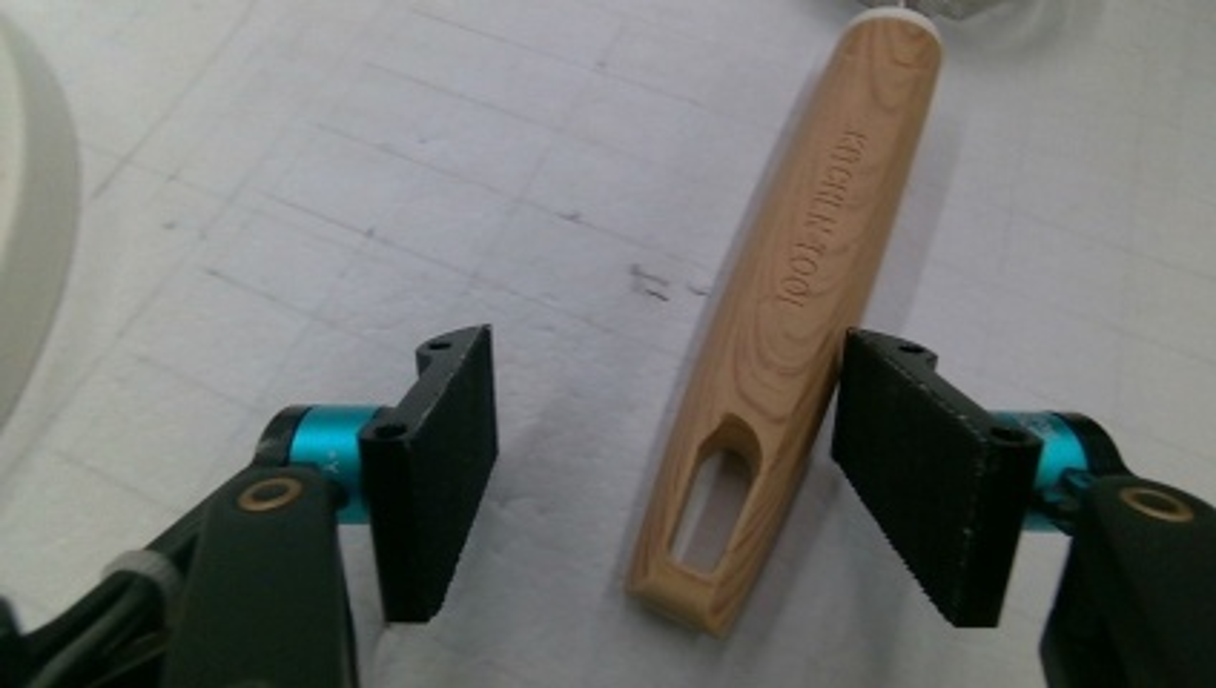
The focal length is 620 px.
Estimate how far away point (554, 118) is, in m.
0.14
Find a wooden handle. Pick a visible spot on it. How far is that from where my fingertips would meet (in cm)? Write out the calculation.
Where the fingertips would meet: pixel (661, 385), depth: about 11.4 cm
Wooden handle: pixel (795, 293), depth: about 9.1 cm
Ahead = object depth - fingertip depth = 9.1 - 11.4 = -2.3 cm
Right of the fingertips: about 1.8 cm
Down from the fingertips: about -1.5 cm
Distance = sqrt(ahead^2 + right^2 + down^2) = sqrt((-2.3)^2 + 1.8^2 + (-1.5)^2) = 3.3 cm
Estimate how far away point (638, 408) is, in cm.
11.1
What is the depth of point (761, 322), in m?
0.09
